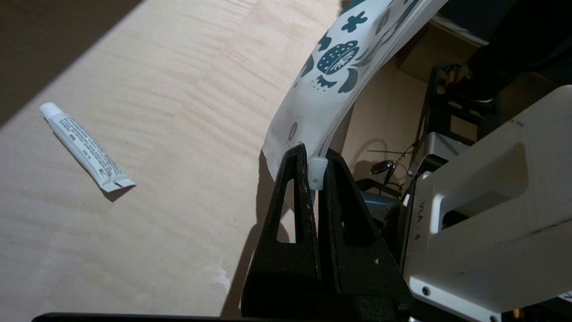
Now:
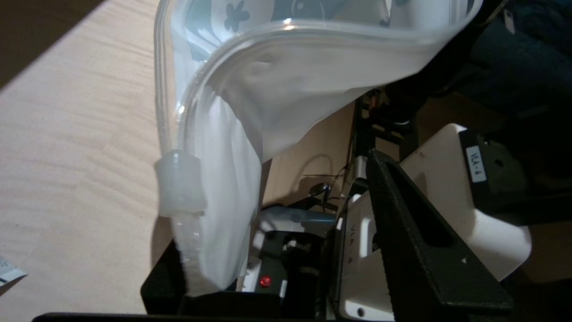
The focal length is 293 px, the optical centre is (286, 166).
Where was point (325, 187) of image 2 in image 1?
[389, 165]
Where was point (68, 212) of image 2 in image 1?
[168, 137]
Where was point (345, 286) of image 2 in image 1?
[410, 262]
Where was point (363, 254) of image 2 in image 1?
[433, 230]
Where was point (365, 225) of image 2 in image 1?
[437, 202]
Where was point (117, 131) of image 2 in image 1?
[210, 70]
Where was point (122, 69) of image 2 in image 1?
[213, 15]
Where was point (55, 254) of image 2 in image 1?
[158, 171]
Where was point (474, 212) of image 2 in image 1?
out of view
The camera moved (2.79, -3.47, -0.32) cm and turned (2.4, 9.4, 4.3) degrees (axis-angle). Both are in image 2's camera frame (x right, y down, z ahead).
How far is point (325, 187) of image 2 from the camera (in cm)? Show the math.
Same point in image 1: (389, 165)
Lens distortion: small
Without the rotation = (389, 165) rotated by (-2.4, -9.4, -4.3) degrees = (338, 171)
Shift in y = 171 - 187 = -16 px
Pixels from centre = 171 - 166 = 5 px
Depth = (focal length * move down - pixels from centre * move ahead) / shift = (293 * (-3.47) - 5 * (-0.32)) / (-16) = (-1016.71 - (-1.6)) / (-16) = -1015.11 / (-16) = 63.4 cm
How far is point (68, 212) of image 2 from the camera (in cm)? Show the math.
Same point in image 1: (168, 137)
Lens distortion: small
Without the rotation = (168, 137) rotated by (-2.4, -9.4, -4.3) degrees = (106, 159)
Shift in y = 159 - 212 = -53 px
Pixels from centre = 159 - 166 = -7 px
Depth = (focal length * move down - pixels from centre * move ahead) / shift = (293 * (-3.47) - (-7) * (-0.32)) / (-53) = (-1016.71 - 2.24) / (-53) = -1018.95 / (-53) = 19.2 cm
